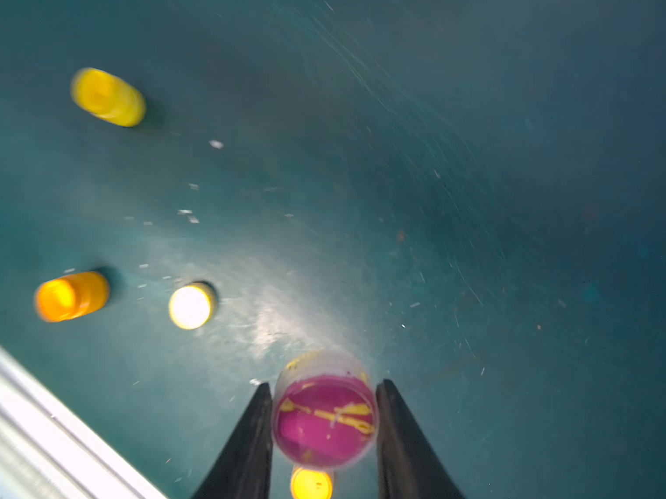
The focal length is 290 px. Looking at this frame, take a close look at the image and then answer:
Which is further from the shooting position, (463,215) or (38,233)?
(38,233)

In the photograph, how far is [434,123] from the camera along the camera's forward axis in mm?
229

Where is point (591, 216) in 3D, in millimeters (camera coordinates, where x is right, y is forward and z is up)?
(191, 226, 23)

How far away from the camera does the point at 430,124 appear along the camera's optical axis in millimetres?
230

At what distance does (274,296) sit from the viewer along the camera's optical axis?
244 mm

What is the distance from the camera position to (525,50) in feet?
0.732

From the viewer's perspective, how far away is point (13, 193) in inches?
10.05

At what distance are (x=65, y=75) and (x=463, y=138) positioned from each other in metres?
0.348

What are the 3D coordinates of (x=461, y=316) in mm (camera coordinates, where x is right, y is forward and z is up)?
(99, 235, -48)

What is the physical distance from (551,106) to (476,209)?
0.292ft

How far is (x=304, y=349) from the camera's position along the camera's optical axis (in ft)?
0.803

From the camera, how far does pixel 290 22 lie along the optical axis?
0.232 meters

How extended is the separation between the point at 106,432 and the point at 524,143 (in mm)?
415

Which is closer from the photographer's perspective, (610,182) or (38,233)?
(610,182)

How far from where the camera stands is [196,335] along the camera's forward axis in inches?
9.83

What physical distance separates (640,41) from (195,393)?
0.429 meters

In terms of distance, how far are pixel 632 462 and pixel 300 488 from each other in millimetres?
244

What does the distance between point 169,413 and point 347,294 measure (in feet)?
0.600

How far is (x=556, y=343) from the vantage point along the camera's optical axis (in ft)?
0.761

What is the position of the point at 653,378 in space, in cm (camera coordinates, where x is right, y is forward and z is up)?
(23.1, 22.9, -8.7)
